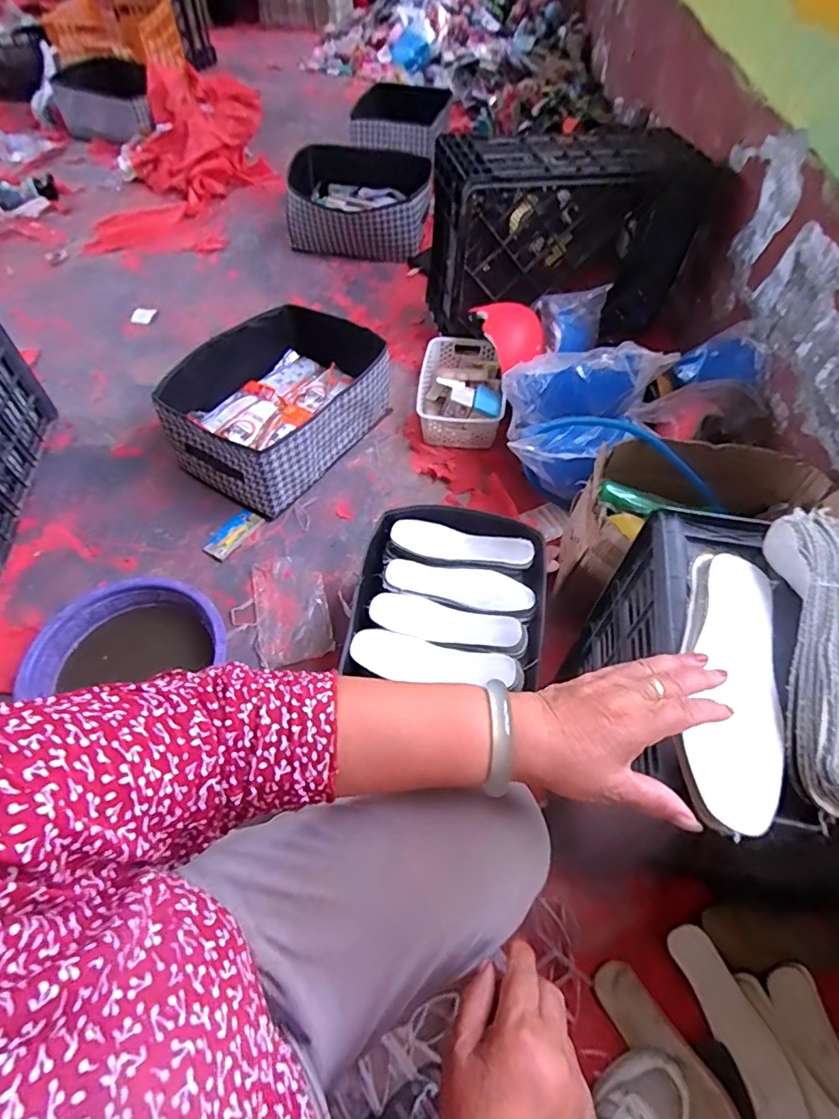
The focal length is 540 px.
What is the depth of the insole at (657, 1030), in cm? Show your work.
Endpoints: (599, 968), (717, 1118)
Physical size: about 22.5 cm
Size in pixels = sqrt((717 - 599)^2 + (1118 - 968)^2) = 191 px
Depth = focal length * physical size / size in pixels = 540 * 22.5 / 191 = 63.6 cm
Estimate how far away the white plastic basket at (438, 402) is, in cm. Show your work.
Endpoints: (457, 337), (457, 449)
Physical size: about 26.2 cm
Size in pixels = 449 - 337 = 112 px
Depth = focal length * physical size / size in pixels = 540 * 26.2 / 112 = 126.3 cm
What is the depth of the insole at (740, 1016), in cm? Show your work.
Endpoints: (686, 924), (788, 1118)
Physical size: about 26.3 cm
Size in pixels = sqrt((788 - 686)^2 + (1118 - 924)^2) = 219 px
Depth = focal length * physical size / size in pixels = 540 * 26.3 / 219 = 64.8 cm
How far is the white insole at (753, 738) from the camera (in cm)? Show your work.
Endpoints: (730, 553), (730, 836)
Physical size: about 21.5 cm
Size in pixels = 836 - 553 = 283 px
Depth = focal length * physical size / size in pixels = 540 * 21.5 / 283 = 41.0 cm
